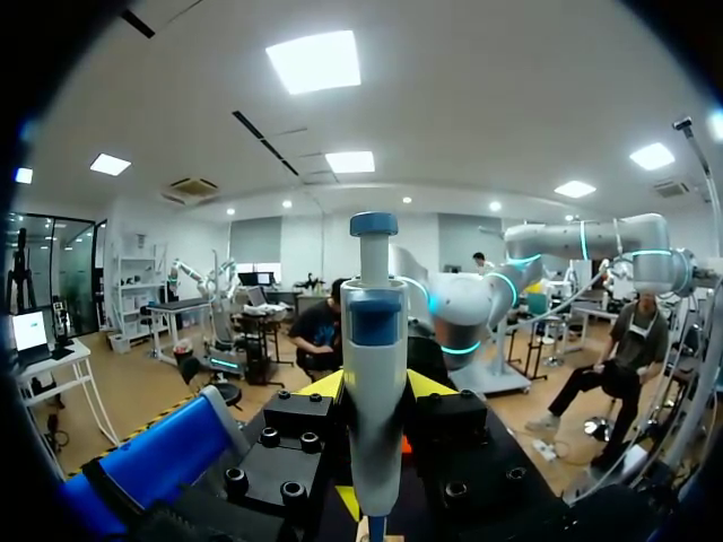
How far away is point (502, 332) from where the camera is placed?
7.233ft

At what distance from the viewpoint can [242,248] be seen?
5.496 metres

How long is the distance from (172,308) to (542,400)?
415.8 cm

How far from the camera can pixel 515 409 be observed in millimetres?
1612

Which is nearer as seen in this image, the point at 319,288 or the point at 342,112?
the point at 342,112

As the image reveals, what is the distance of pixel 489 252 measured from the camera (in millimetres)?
5322

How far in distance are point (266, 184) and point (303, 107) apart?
7.150 feet

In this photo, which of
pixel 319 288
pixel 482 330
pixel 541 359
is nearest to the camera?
pixel 482 330

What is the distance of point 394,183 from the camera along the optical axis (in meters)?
3.649

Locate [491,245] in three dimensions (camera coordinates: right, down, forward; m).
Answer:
(2.898, -0.902, 5.314)

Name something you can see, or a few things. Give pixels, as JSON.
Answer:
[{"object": "pipette", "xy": [373, 340]}]

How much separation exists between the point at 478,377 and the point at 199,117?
3756 millimetres

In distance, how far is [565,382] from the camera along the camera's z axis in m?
1.866

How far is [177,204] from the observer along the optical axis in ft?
11.051

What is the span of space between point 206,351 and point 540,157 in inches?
191.61

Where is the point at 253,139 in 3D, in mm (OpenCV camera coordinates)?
(-1305, -1565, 2041)

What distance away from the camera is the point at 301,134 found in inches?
83.99

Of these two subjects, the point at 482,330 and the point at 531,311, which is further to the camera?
the point at 531,311
